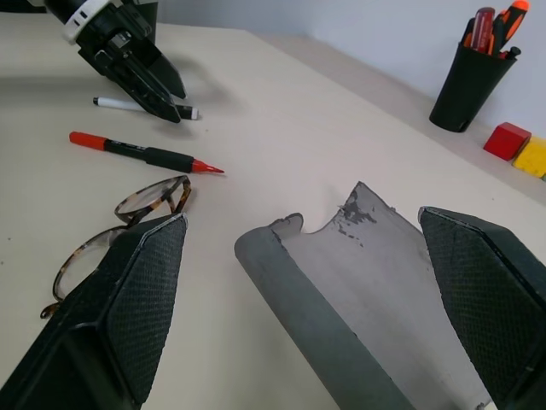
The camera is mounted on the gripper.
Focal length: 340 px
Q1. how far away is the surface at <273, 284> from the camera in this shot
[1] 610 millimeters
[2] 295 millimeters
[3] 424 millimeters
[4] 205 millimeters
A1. [4] 205 millimeters

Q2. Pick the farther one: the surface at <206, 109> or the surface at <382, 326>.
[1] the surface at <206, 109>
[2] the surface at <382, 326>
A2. [1] the surface at <206, 109>

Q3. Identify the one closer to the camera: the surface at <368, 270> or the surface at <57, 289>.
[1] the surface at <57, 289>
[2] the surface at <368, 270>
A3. [1] the surface at <57, 289>

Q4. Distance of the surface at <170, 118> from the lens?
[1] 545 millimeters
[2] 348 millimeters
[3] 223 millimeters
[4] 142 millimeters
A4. [2] 348 millimeters

